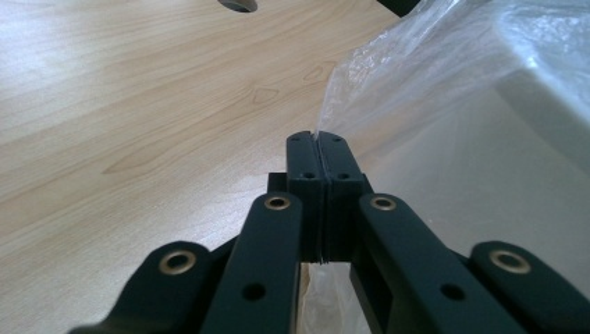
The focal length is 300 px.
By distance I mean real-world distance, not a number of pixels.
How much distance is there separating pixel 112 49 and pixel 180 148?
0.363 feet

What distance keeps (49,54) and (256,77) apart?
15.5 centimetres

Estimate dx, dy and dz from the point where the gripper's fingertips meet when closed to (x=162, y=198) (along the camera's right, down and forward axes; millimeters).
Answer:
(-85, 24, 76)

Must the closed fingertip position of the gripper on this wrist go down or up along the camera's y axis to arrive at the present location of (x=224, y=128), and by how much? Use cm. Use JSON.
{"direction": "up", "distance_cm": 2.5}

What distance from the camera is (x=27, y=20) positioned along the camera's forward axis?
0.751ft

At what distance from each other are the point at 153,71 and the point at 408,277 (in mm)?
249

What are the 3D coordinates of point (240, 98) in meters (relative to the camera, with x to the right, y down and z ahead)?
(-0.046, -0.058, 0.256)

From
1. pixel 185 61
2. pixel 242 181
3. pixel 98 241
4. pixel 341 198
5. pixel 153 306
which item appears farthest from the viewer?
pixel 185 61

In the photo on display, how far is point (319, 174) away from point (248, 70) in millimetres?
219

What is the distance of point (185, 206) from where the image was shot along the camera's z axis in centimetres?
18.5

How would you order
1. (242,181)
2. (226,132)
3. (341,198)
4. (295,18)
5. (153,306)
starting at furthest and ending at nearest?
(295,18), (226,132), (242,181), (341,198), (153,306)

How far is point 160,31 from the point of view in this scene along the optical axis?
272mm

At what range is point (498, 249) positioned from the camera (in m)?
0.06

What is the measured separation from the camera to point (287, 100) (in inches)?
10.74

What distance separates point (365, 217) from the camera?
73 millimetres

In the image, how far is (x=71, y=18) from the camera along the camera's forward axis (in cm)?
24.5

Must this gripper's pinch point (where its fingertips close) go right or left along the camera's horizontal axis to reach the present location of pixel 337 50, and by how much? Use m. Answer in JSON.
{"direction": "right", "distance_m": 0.045}

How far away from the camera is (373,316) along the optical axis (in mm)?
69

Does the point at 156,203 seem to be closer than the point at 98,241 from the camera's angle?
No

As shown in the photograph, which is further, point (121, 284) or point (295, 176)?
point (121, 284)

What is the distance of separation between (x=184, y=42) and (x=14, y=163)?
6.47 inches

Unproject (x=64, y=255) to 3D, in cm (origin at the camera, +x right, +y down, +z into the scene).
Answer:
(-11.5, 4.4, 15.0)

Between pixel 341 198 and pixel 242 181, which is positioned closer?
pixel 341 198

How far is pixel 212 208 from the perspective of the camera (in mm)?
190

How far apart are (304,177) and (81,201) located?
5.74 inches

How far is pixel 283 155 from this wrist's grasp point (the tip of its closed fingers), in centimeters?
12.8

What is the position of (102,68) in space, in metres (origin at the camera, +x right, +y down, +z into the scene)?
(-0.145, -0.074, 0.225)
